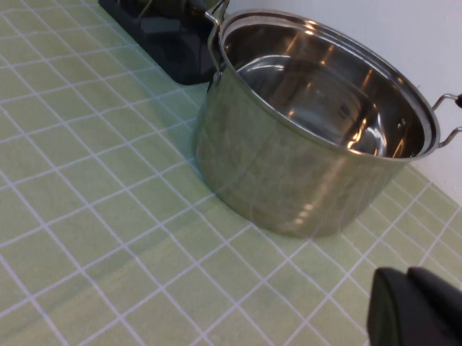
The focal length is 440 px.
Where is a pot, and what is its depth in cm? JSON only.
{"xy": [304, 138], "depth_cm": 34.6}
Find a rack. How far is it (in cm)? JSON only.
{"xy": [170, 39], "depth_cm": 58.0}
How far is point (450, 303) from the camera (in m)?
0.095
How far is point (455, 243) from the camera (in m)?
0.530
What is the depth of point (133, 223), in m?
0.374
